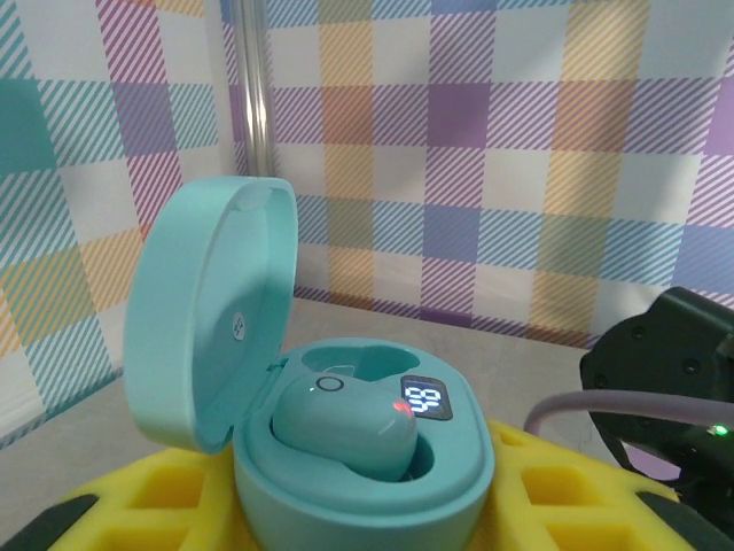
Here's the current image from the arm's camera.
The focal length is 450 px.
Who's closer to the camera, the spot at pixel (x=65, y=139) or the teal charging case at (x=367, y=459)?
the teal charging case at (x=367, y=459)
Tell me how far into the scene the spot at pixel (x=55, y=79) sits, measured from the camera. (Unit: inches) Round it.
about 19 inches
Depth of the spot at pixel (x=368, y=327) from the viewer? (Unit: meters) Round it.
about 0.67 meters
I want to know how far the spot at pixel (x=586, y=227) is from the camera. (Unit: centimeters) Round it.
about 63 centimeters
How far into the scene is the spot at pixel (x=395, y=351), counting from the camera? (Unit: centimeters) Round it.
about 10 centimeters
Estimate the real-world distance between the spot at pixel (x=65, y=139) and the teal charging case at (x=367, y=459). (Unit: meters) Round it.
about 0.57 meters
